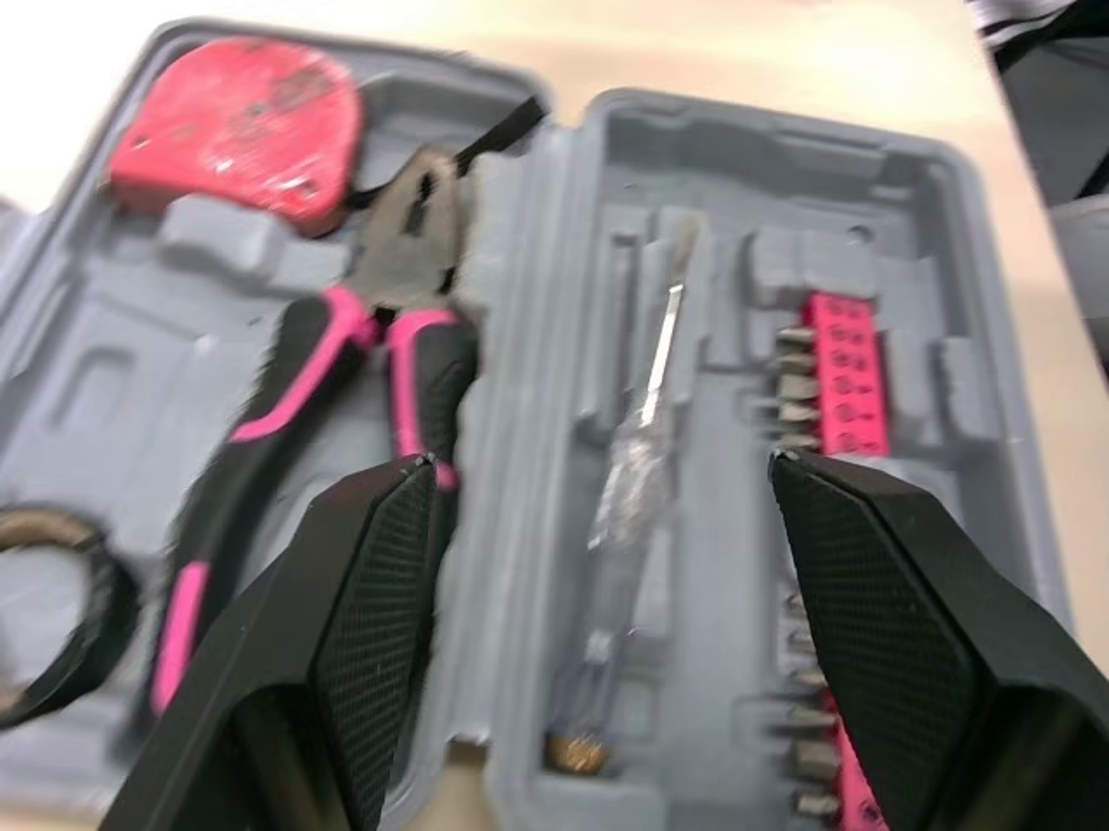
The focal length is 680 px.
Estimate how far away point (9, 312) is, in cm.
15.5
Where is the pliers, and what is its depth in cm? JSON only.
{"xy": [394, 293], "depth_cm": 16.9}
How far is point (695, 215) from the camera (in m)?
0.187
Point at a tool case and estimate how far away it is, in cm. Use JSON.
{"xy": [141, 319], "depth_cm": 16.3}
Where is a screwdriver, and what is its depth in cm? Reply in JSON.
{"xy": [636, 489], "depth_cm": 15.4}
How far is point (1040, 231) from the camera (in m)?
0.215
